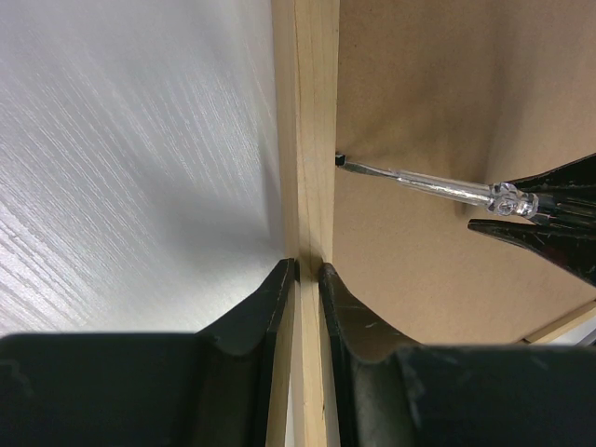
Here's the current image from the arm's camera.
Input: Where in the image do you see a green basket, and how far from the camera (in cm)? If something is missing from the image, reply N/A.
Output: N/A
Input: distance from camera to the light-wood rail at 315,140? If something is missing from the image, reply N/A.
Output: 11.9 cm
